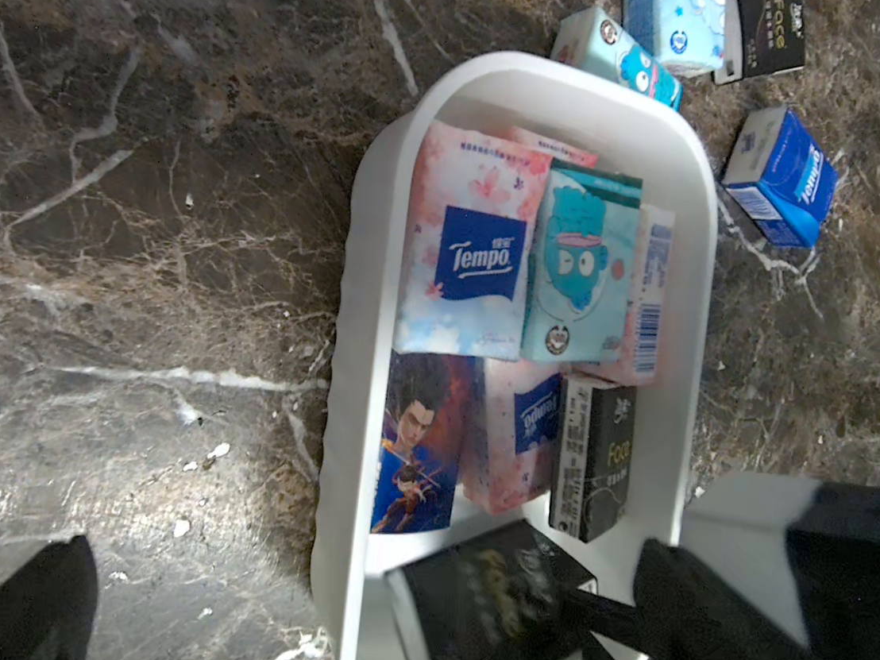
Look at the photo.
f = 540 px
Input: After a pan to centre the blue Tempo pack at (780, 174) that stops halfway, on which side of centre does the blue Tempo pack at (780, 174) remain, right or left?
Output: Right.
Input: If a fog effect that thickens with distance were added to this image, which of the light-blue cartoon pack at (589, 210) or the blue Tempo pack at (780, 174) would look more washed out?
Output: The blue Tempo pack.
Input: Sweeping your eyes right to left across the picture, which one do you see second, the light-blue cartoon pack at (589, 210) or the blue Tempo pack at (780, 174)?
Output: The light-blue cartoon pack.
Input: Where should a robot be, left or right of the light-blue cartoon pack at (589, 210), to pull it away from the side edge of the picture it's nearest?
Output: Left.
